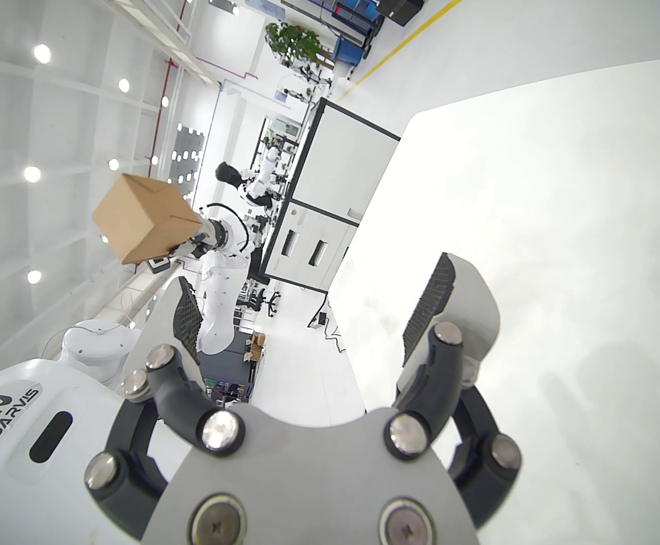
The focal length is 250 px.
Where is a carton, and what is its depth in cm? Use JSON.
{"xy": [145, 216], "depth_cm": 28.4}
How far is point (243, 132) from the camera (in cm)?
547.7
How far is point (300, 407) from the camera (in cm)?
238.3
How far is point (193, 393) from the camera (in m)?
0.07
